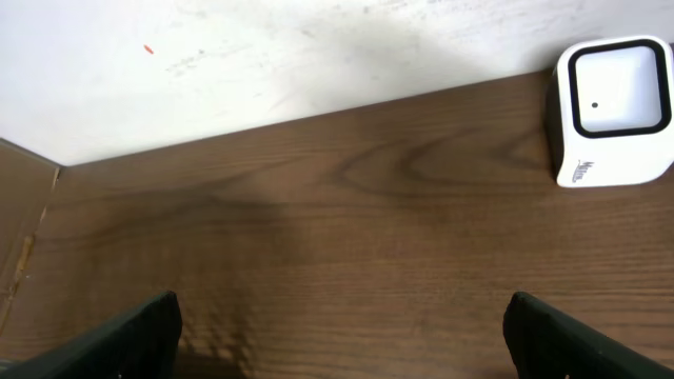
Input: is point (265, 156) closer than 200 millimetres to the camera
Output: No.
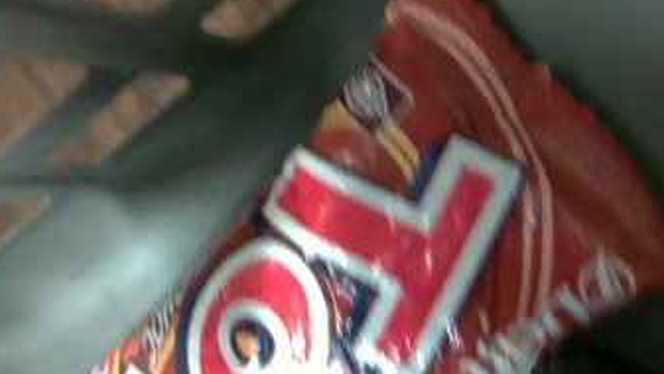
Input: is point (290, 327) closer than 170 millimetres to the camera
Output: Yes.
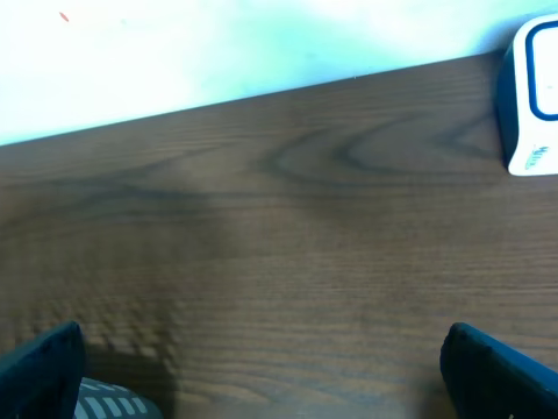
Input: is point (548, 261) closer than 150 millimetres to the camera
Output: No.
